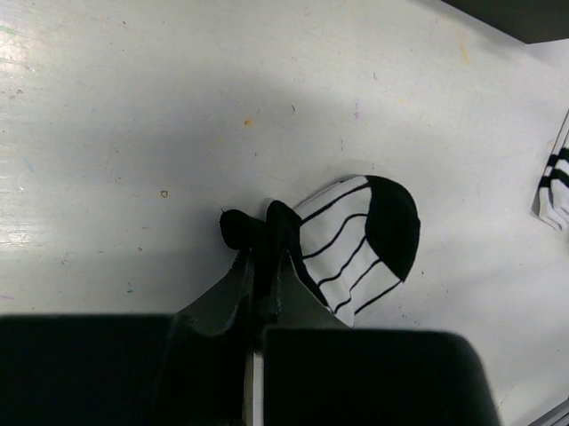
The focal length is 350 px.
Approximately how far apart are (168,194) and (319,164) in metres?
0.07

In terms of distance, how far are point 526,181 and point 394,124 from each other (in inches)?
6.44

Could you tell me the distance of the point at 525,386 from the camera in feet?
1.31

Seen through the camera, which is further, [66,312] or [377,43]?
[377,43]

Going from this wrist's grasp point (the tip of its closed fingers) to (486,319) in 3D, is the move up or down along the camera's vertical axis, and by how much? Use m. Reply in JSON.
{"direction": "down", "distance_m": 0.074}

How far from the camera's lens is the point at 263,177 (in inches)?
5.94

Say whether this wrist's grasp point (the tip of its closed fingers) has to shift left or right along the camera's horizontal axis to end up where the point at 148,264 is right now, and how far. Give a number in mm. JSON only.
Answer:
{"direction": "left", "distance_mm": 47}

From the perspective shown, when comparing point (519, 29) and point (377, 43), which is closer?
point (377, 43)

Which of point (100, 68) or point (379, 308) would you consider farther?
point (379, 308)

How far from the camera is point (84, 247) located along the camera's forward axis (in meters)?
0.12

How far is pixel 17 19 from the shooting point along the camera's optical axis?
0.10 meters

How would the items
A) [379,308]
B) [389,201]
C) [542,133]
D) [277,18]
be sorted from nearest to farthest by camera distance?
[277,18] → [389,201] → [379,308] → [542,133]

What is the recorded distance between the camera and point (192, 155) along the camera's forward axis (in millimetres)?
133

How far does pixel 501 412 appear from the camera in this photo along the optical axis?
379mm

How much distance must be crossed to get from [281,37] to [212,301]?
107 mm

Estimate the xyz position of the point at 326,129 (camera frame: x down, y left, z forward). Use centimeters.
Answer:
(-4.0, -2.0, 16.2)

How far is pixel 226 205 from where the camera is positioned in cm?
14.5

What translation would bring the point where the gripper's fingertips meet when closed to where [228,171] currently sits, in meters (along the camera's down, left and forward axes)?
(-0.035, 0.017, -0.008)

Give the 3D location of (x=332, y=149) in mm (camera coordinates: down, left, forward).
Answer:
(-31, -23, 166)

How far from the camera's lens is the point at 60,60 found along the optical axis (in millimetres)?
104

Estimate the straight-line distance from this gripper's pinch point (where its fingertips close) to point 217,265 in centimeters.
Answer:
2.3

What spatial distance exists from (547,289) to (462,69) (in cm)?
28.3

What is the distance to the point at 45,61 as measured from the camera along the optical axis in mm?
103

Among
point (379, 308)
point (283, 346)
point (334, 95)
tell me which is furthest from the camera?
point (379, 308)

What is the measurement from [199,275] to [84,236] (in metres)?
0.05

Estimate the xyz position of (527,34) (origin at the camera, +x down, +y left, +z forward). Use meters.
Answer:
(-0.109, -0.147, 0.207)

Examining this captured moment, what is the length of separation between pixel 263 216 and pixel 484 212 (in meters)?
0.18
